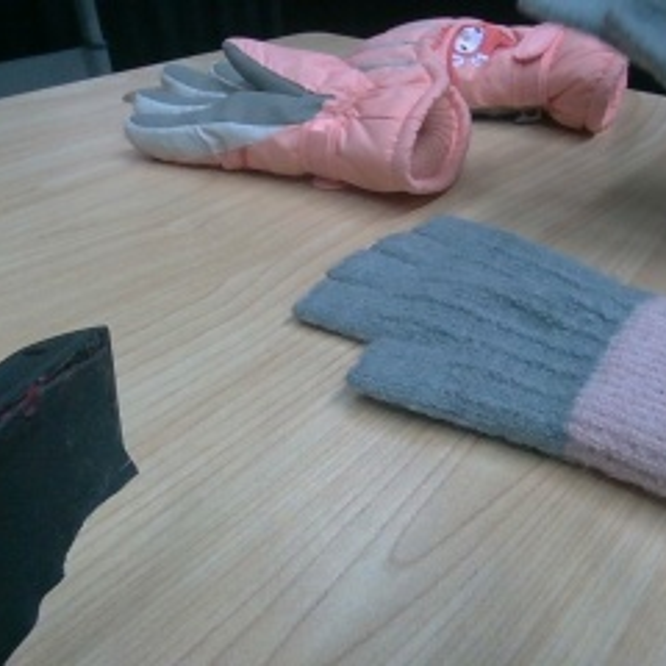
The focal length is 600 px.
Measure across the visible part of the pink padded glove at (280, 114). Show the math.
Real size ~ 19.1 cm
Edge pixels: (137, 110), (467, 120)
Apparent size = sqrt((467 - 137)**2 + (120 - 110)**2) = 330 px
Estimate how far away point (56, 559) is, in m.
0.075
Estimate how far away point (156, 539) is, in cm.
14.7
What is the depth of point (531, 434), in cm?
16.3
